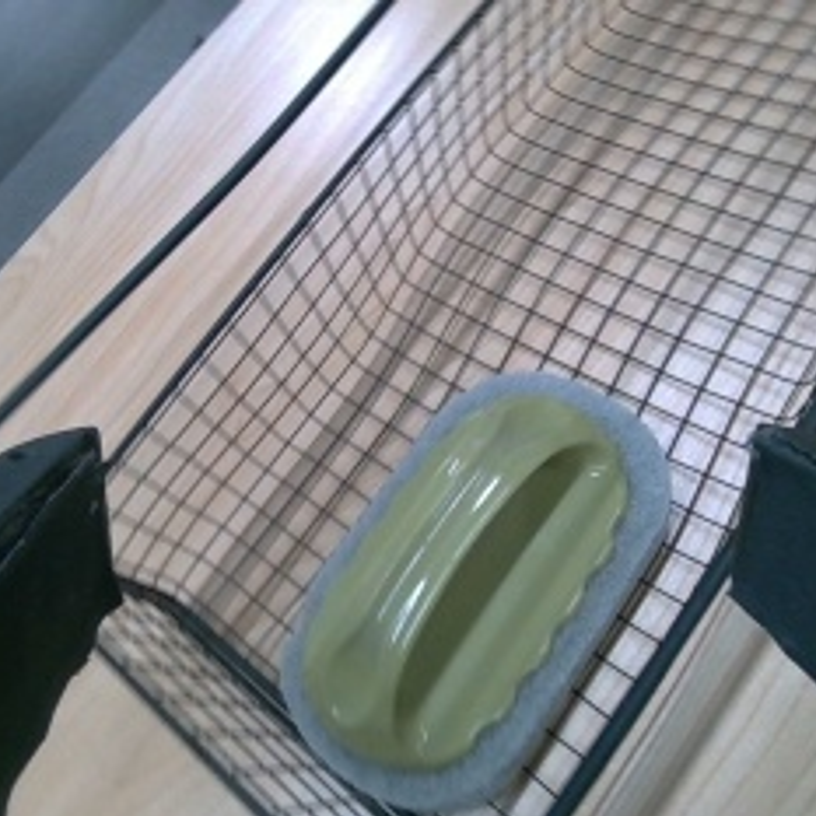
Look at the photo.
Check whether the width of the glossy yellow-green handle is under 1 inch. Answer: no
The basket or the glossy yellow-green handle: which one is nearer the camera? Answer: the glossy yellow-green handle
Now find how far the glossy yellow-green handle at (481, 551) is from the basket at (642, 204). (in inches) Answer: around 6.3 inches
